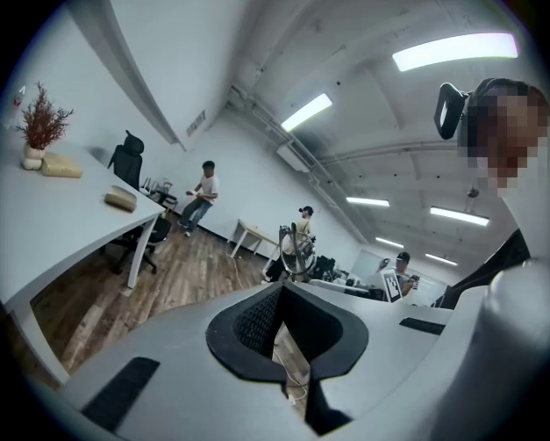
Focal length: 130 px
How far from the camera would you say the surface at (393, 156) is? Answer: 2098 millimeters
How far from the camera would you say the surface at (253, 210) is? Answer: 3720 millimeters
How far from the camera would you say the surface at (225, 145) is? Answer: 2990 millimeters
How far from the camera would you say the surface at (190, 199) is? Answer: 2946 millimeters
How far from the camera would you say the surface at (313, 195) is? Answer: 4473 millimeters
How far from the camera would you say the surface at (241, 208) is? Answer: 3562 millimeters
